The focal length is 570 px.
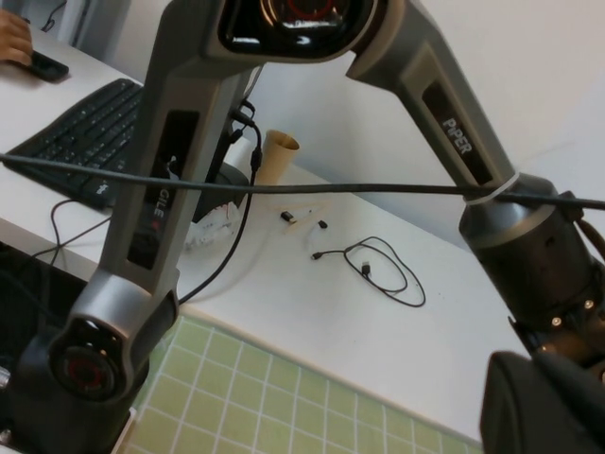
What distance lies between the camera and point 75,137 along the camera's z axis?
82.0cm

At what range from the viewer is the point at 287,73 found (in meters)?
1.127

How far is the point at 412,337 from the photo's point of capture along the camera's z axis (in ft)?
2.908

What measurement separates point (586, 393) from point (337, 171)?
3.755 feet

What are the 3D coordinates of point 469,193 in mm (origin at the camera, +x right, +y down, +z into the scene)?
(99, -27, 338)

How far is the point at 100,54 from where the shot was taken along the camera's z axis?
1.147m

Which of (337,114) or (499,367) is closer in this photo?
(499,367)

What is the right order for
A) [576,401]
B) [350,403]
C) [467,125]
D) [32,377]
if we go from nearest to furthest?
[576,401], [467,125], [32,377], [350,403]

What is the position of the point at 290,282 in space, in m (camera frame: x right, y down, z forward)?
(-0.015, 0.065, 0.857)

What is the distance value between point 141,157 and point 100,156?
0.464m

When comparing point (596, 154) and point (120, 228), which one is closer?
point (120, 228)

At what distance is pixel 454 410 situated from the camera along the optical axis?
30.80 inches

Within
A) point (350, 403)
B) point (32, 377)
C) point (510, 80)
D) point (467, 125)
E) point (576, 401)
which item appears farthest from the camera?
point (510, 80)

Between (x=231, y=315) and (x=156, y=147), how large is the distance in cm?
39.1

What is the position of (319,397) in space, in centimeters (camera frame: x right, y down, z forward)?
(2.3, 18.9, 68.6)

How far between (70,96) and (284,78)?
400 millimetres

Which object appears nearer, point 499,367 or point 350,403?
point 499,367

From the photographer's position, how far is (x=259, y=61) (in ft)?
1.005

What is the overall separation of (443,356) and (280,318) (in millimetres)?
276

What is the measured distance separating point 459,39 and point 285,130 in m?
0.383

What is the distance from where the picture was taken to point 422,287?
103.1 cm

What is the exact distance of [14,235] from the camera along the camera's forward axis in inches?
26.47

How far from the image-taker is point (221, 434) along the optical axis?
0.583 m
